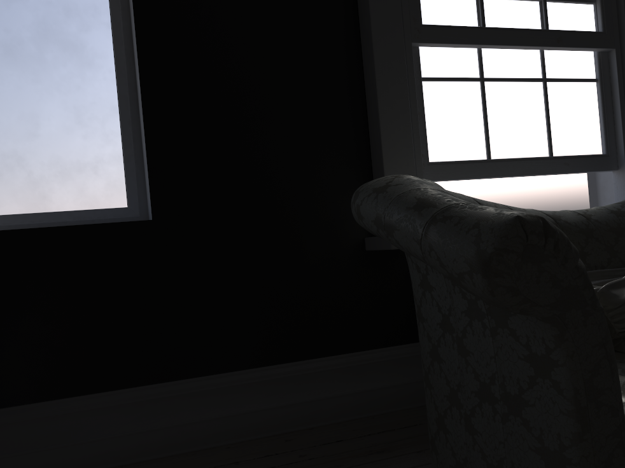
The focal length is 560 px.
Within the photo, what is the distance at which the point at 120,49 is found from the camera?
288 centimetres

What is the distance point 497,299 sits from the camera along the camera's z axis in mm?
1256

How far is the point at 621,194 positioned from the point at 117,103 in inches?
116

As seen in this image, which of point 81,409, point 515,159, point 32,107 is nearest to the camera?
point 81,409

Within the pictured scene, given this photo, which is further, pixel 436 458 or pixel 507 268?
pixel 436 458

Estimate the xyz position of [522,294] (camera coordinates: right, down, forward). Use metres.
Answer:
(0.47, 0.14, 1.25)

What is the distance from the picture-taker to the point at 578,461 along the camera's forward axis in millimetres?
1312

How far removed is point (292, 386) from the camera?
2.76 metres

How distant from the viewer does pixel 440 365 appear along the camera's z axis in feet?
6.14

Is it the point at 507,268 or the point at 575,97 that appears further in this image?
the point at 575,97

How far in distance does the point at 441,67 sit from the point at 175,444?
7.73ft

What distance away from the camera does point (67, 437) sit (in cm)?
243

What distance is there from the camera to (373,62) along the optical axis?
2.85 m

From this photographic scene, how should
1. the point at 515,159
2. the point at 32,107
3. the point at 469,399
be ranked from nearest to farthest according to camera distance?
the point at 469,399 → the point at 32,107 → the point at 515,159

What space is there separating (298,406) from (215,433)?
1.37ft

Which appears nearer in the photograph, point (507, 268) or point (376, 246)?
point (507, 268)

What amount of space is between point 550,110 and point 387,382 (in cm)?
184

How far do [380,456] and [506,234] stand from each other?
56.4 inches

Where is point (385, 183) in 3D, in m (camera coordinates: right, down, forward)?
(0.24, -0.17, 1.86)

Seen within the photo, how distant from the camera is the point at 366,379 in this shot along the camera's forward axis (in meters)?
2.89

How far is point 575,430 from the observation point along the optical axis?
1314mm

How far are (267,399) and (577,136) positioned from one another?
7.73 ft

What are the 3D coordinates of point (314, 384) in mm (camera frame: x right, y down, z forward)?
(8, 750, 2799)
